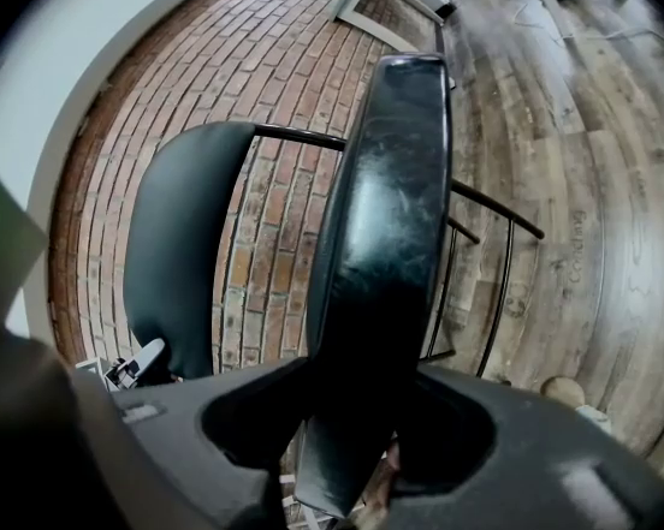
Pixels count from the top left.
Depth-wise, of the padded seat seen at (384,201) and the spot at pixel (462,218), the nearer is the padded seat seen at (384,201).
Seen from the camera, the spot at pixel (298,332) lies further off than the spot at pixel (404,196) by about 0.478 m.
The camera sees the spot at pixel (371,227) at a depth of 0.072 m.
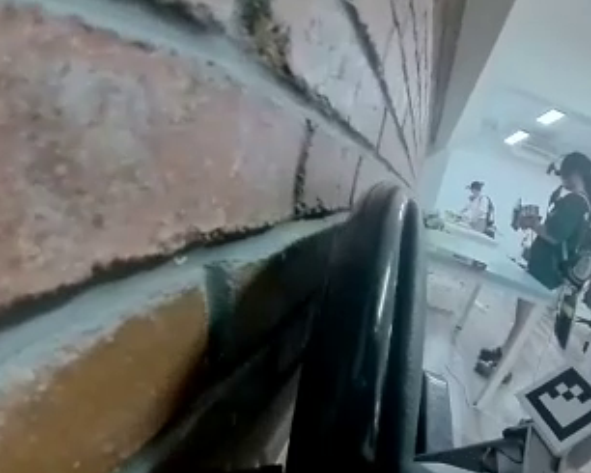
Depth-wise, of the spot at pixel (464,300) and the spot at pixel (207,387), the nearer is the spot at pixel (207,387).
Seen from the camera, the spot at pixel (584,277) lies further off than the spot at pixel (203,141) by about 1.150 m.
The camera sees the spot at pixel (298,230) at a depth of 0.165 m.
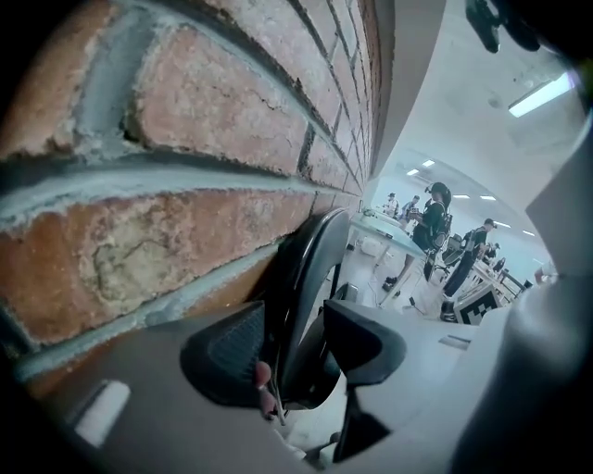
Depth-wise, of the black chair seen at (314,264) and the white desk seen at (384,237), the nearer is the black chair.
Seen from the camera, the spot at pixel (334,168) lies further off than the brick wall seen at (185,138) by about 0.166 m.
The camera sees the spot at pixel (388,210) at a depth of 3.696 m.
